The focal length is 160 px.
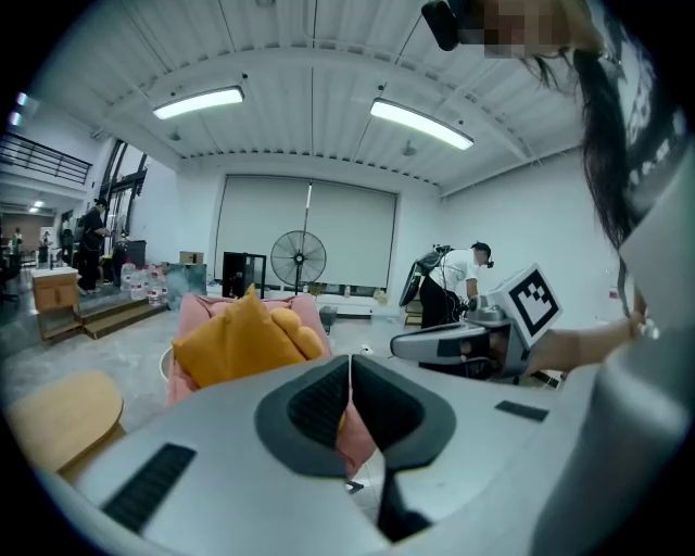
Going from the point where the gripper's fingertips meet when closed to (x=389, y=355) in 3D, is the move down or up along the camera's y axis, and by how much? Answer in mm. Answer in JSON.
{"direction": "down", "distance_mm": 915}

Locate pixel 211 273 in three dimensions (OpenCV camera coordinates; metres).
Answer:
(-2.578, -0.047, 2.551)

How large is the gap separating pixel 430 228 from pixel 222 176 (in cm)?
426.0

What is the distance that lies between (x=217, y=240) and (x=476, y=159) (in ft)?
15.35

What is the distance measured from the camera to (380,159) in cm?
244.1

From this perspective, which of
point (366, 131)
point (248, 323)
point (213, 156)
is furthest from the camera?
point (213, 156)

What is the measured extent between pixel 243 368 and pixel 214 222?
10.652 ft

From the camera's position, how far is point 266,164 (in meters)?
2.40

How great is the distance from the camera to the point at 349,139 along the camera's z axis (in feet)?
6.63

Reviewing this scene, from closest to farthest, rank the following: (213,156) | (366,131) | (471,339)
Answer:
1. (471,339)
2. (366,131)
3. (213,156)

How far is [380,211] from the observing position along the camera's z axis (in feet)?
10.18

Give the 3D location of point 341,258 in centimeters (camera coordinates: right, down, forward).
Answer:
(-12.1, -31.4, 305.5)

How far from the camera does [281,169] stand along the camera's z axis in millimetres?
2540

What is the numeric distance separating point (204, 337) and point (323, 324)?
79.53 inches

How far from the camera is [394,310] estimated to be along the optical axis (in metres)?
2.93

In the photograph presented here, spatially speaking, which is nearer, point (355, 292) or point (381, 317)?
point (381, 317)

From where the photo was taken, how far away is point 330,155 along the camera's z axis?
2498mm

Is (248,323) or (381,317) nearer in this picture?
(248,323)

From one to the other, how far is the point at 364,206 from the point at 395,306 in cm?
205.2

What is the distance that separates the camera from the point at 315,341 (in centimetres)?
55.2

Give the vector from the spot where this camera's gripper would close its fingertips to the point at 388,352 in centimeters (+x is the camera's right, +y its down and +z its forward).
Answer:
(49.2, 90.3, 177.6)

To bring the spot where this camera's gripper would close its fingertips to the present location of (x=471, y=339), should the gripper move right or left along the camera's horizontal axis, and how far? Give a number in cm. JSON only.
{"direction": "right", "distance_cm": 12.0}

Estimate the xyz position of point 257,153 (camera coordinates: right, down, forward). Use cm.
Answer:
(-164.2, -223.1, 234.0)

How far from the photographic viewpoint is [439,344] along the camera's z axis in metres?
0.15

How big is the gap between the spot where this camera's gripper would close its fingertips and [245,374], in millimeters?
510

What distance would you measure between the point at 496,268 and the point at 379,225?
7.143 ft

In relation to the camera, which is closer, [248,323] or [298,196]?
[248,323]
